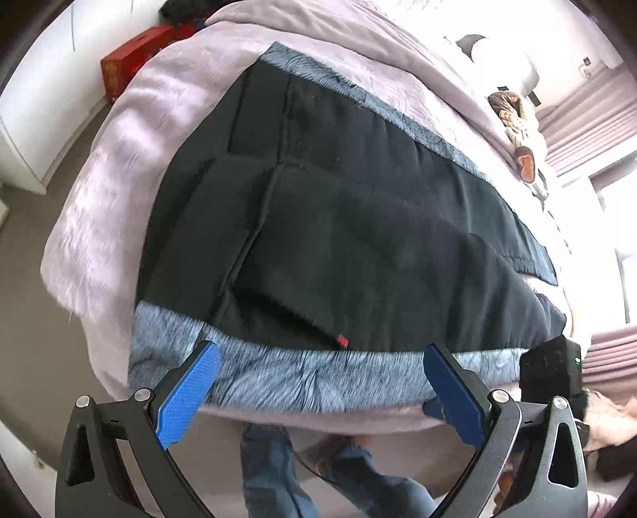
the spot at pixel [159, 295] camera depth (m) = 0.11
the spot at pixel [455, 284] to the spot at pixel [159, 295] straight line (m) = 0.22
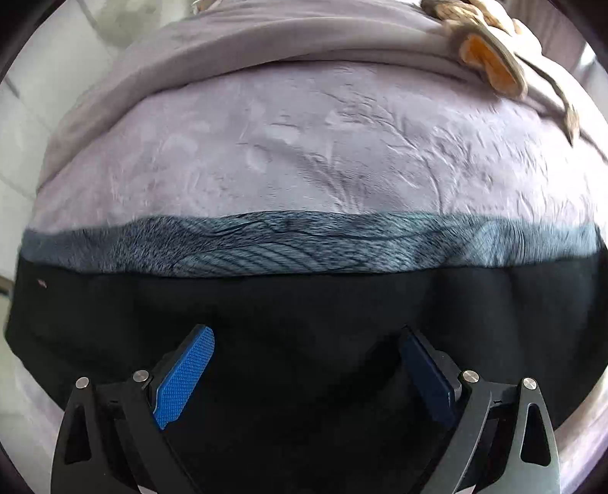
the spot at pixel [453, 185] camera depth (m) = 0.14
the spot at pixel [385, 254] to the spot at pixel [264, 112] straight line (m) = 0.15
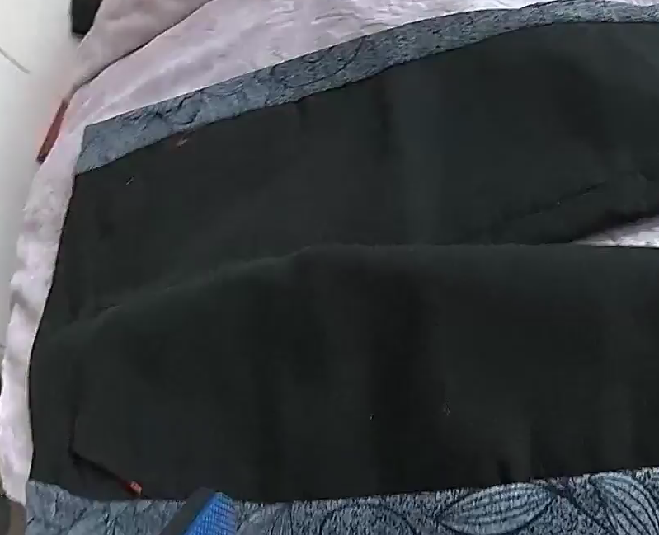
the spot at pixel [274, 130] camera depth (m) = 0.30
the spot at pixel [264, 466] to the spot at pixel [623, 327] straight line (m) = 0.16
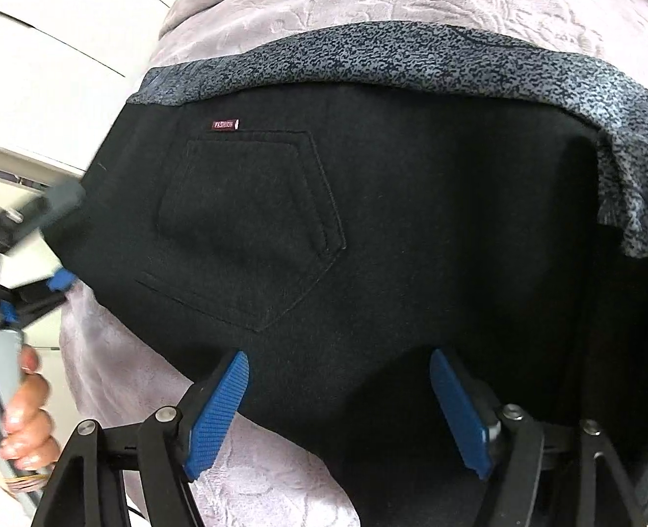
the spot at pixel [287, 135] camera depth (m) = 0.13
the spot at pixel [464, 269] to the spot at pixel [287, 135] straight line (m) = 0.10
